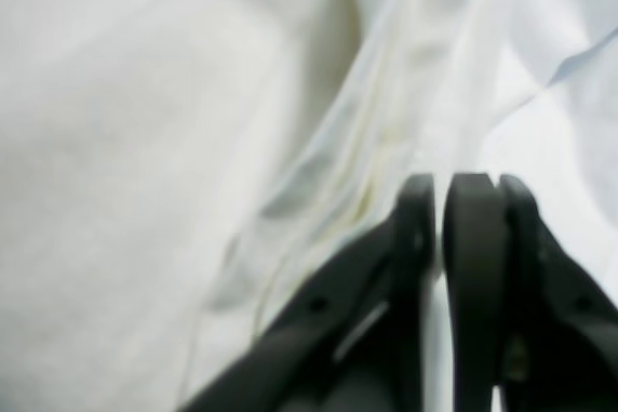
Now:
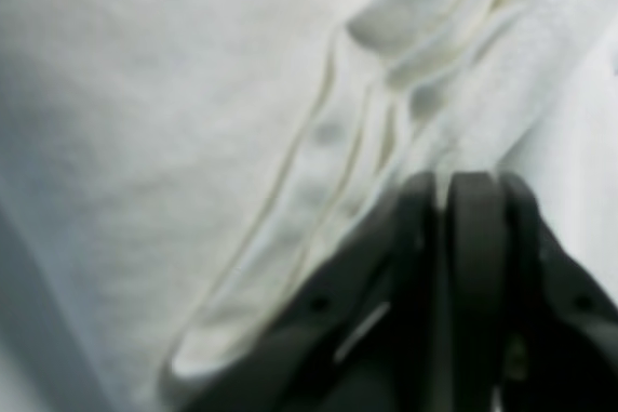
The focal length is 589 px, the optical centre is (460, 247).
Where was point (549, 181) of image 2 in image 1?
hidden
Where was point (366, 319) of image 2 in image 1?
on the gripper
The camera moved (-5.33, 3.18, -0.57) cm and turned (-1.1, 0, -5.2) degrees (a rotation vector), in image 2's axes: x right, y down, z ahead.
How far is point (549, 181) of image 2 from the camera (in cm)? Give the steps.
Match in image 1: hidden, so can't triangulate
Depth by eye ≈ 14.0 cm
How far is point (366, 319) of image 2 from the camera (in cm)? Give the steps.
Match in image 1: it moves with the camera, so can't triangulate
Depth by eye ≈ 8.3 cm
